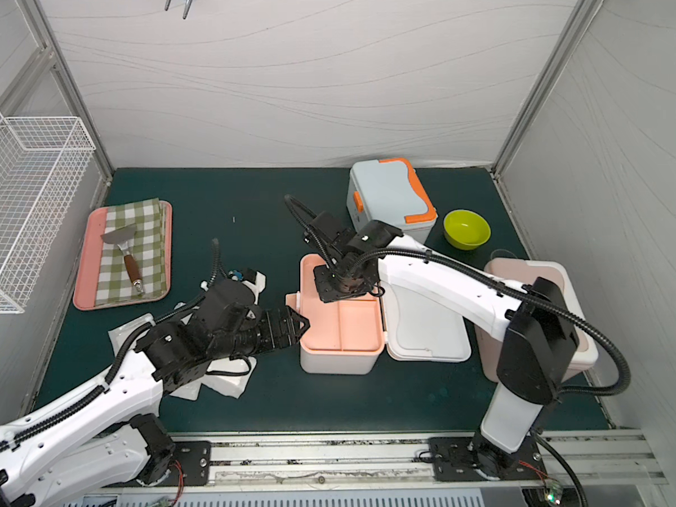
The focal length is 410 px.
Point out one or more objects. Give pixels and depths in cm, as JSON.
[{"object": "spatula with wooden handle", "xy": [127, 232], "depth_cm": 108.2}, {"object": "green bowl", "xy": [464, 228], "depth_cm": 108.6}, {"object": "green checkered cloth", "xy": [148, 247], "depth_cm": 105.0}]
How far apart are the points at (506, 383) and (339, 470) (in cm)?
39.7
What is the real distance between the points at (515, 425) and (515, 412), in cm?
3.0
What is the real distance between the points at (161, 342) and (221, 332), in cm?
8.1
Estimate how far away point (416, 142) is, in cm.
120.0
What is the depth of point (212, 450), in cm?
77.5
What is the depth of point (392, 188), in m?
0.992
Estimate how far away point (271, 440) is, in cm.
78.3
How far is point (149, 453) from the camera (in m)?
0.625
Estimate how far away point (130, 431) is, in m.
0.645
